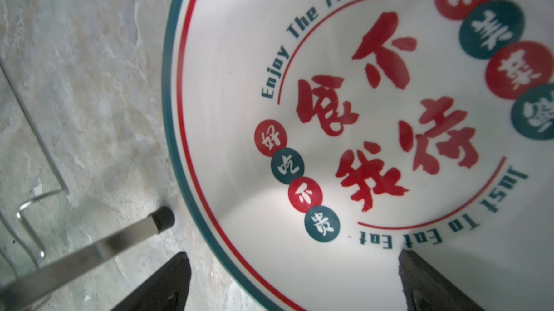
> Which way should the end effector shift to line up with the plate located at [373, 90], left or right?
right
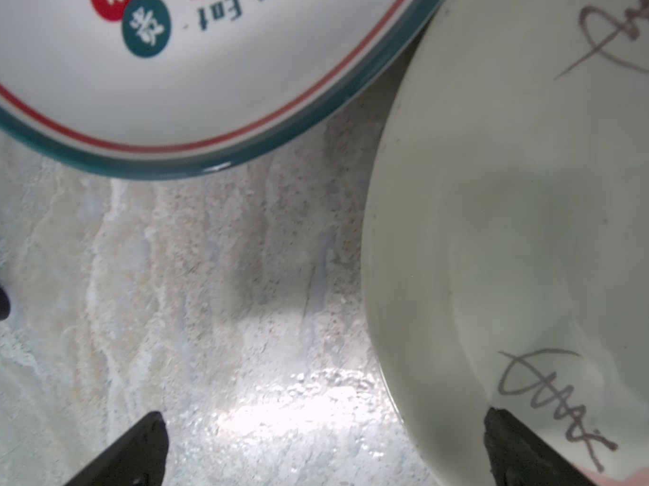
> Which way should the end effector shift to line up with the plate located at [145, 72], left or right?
left
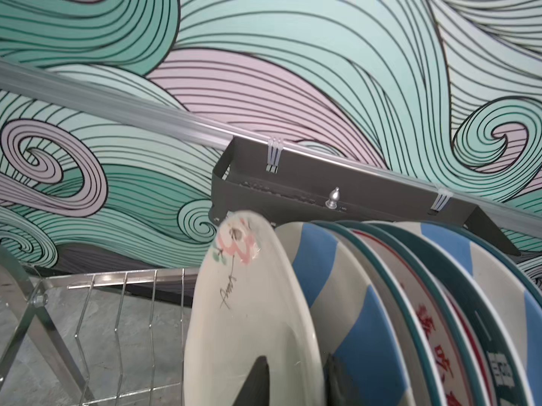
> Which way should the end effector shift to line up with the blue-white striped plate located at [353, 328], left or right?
right
